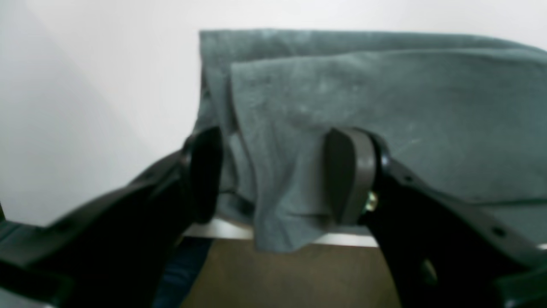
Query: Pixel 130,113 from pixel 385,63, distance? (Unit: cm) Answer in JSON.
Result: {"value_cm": 15}
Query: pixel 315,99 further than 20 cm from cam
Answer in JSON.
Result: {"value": false}
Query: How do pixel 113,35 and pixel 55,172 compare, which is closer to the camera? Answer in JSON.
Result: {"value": "pixel 113,35"}
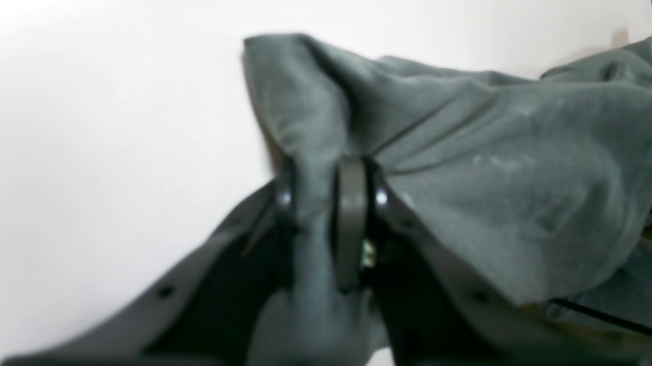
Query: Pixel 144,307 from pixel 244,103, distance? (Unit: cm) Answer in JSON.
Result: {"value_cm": 8}
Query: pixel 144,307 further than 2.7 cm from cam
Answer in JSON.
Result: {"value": true}
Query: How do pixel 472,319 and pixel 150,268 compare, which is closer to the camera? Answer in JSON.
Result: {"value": "pixel 472,319"}
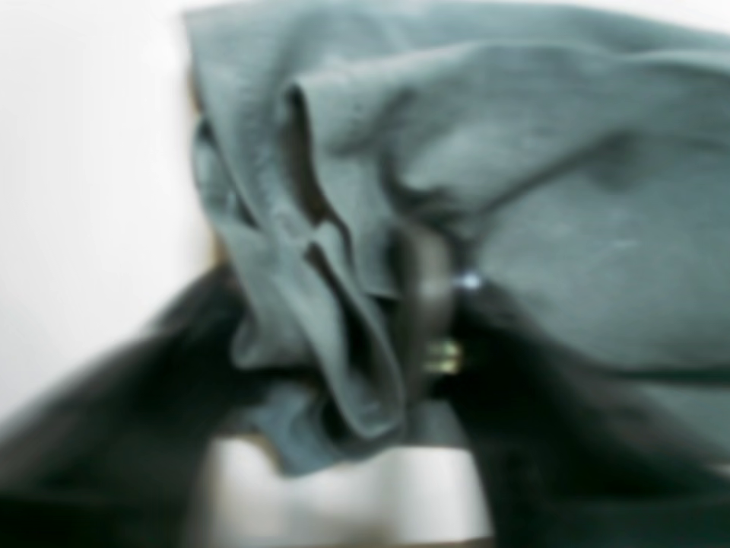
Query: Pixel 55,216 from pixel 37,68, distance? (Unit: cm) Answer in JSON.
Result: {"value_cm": 3}
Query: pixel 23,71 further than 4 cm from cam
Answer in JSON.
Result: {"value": true}
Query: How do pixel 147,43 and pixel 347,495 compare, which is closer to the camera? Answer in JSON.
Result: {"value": "pixel 147,43"}
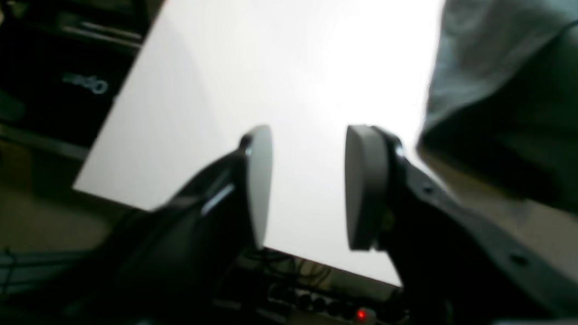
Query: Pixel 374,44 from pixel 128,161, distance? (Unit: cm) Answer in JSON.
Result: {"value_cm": 27}
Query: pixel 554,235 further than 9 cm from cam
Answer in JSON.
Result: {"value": true}
